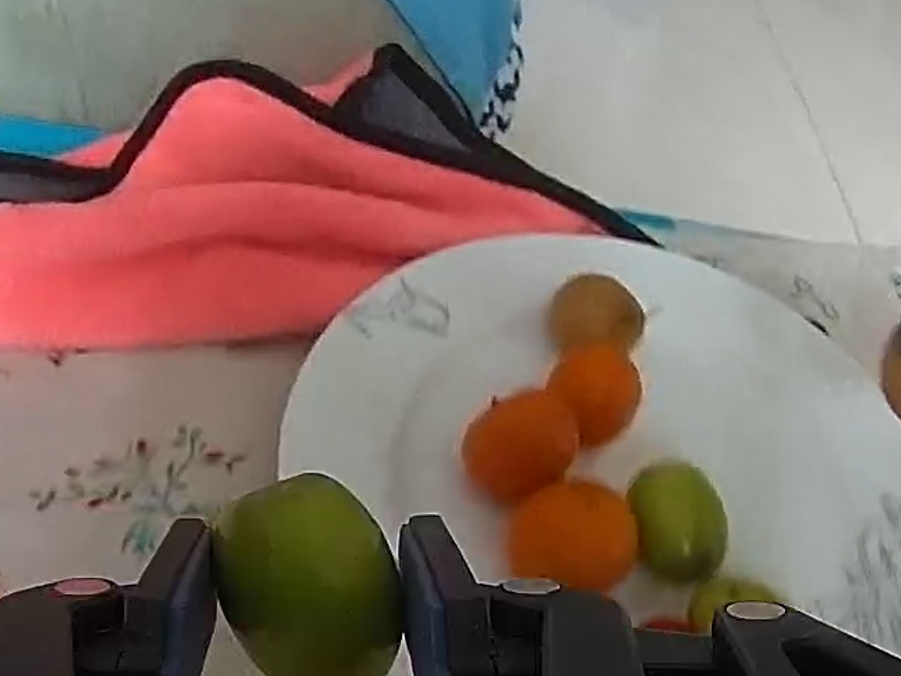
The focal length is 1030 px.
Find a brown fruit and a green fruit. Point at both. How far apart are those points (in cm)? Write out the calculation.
Brown fruit: at (593, 308), depth ≈ 30.3 cm
Green fruit: at (310, 590), depth ≈ 13.3 cm
Gap in the image plane ≈ 9.1 cm
Depth gap = 30.3 - 13.3 = 17.0 cm
Straight-line distance = √(gap in the image plane² + depth gap²) = √(9.1² + 17.0²) = 19.3 cm
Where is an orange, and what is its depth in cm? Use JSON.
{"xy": [571, 534], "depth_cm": 24.3}
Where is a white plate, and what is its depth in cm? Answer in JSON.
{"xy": [839, 514], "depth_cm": 28.0}
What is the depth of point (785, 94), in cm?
123.0
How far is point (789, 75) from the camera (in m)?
1.283
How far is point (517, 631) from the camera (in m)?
0.106
